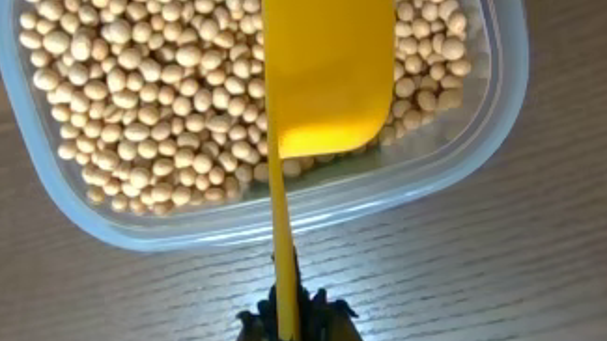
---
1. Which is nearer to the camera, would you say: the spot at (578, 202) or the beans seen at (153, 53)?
The beans seen at (153, 53).
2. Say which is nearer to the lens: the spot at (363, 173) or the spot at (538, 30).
The spot at (363, 173).
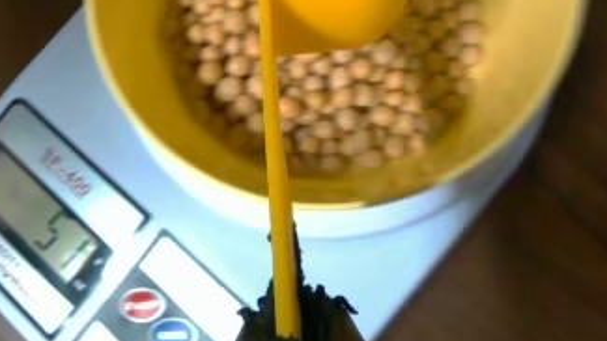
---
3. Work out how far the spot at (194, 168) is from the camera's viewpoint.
13.7 centimeters.
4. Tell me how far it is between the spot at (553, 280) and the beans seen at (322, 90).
10.4 centimeters.
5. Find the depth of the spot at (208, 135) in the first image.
20.2 centimeters.
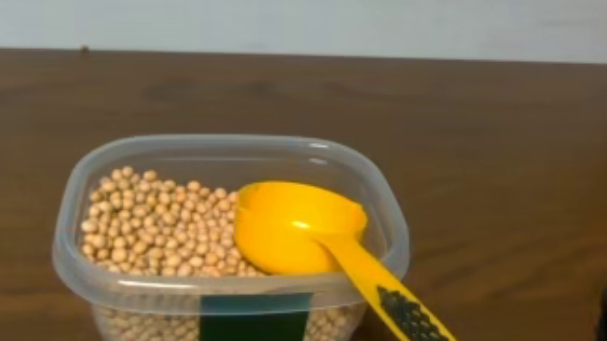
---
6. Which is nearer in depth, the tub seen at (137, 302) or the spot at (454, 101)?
The tub seen at (137, 302).
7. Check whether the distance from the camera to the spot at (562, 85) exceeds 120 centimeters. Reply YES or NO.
NO.
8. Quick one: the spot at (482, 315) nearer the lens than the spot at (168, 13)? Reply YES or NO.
YES.
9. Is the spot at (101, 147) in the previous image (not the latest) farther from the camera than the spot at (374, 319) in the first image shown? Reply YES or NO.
NO.
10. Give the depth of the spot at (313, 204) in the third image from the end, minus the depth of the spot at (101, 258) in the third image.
-6.6 centimeters.
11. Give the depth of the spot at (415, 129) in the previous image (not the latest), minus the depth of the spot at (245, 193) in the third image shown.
-13.4 centimeters.
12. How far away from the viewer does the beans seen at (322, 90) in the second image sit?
17.1 centimeters.
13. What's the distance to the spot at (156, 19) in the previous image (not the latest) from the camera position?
16.6 centimeters.
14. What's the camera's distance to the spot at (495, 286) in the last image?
36.7 centimeters.
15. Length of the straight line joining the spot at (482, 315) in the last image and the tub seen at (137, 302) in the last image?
19.8 centimeters.
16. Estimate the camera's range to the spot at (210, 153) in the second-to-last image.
15.2 centimeters.
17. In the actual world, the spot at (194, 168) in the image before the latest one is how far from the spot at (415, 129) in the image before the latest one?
6.8 centimeters.
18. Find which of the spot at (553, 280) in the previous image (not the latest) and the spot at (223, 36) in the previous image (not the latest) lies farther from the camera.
The spot at (553, 280) in the previous image (not the latest).
